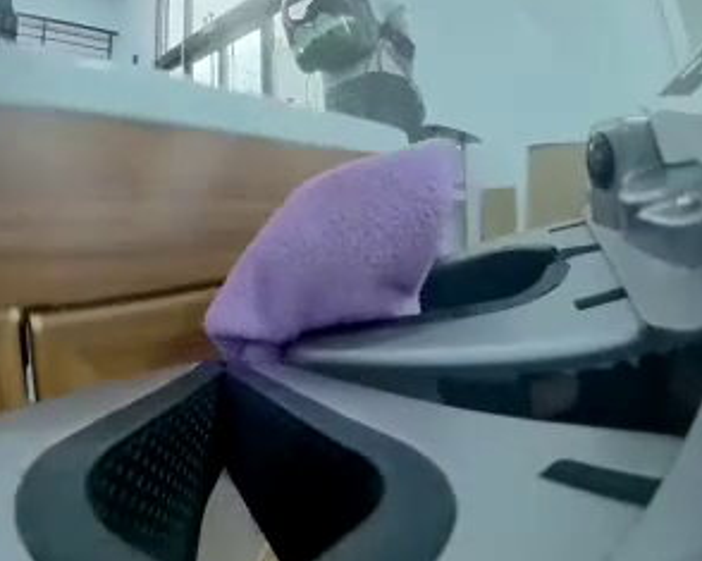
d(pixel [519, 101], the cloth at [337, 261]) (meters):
2.252
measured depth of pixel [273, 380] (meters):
0.103
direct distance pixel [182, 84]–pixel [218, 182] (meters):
0.051
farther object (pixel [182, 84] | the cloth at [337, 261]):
pixel [182, 84]
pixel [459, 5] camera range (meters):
1.882
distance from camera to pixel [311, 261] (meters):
0.114
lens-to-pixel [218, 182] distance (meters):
0.162
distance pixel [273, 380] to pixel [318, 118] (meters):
0.178
